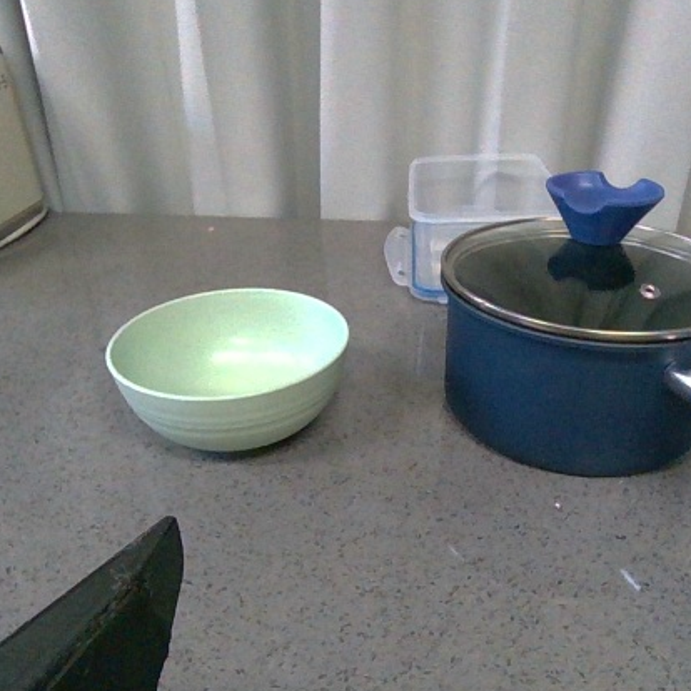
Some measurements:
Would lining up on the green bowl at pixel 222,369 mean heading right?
no
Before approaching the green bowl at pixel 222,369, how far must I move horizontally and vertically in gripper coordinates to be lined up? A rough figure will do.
left 11 centimetres, then down 13 centimetres
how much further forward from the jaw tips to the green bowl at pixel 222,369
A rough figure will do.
30 centimetres
